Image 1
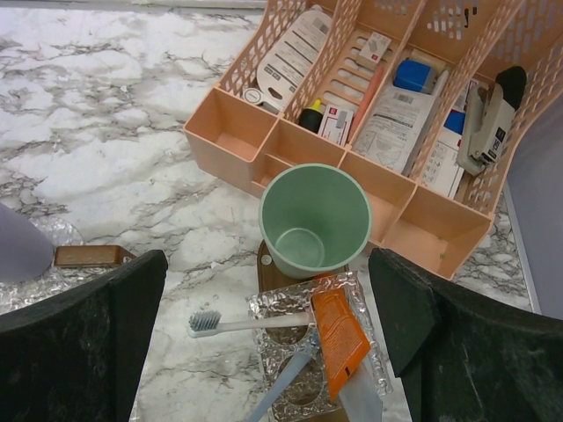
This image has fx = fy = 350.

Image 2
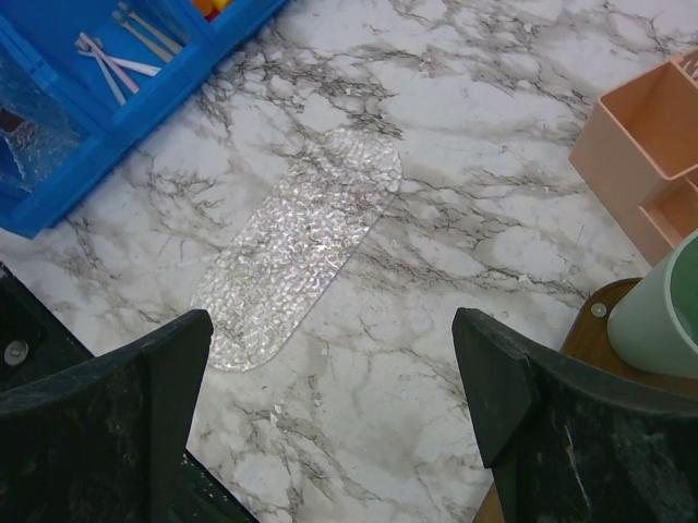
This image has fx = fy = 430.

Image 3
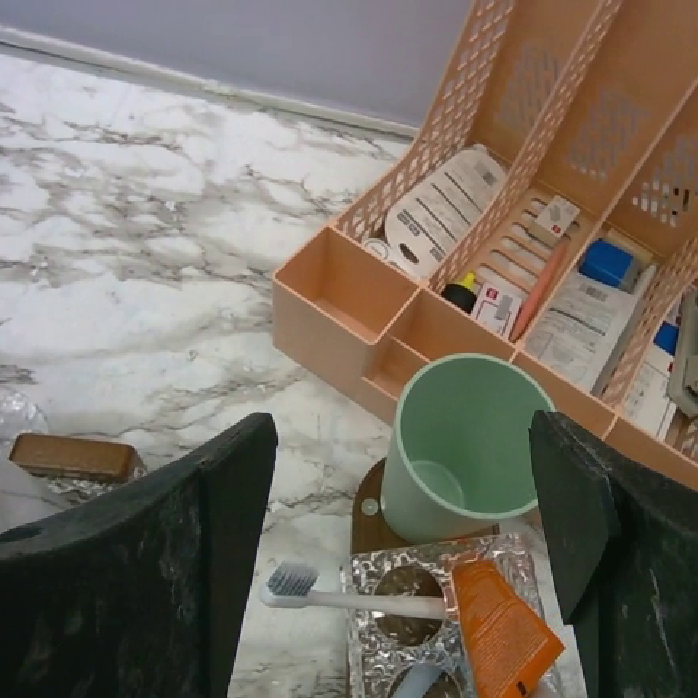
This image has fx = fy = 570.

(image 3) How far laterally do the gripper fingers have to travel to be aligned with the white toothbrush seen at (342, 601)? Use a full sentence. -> Compared with the fingertips, the white toothbrush seen at (342, 601) sits off to the side by 31 millimetres to the left.
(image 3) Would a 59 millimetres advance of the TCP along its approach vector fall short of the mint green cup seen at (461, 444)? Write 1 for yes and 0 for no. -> 1
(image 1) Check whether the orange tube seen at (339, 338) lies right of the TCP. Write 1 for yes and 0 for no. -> 1
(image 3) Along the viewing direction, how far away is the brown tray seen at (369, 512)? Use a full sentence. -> From where the picture was taken, the brown tray seen at (369, 512) is about 375 millimetres away.
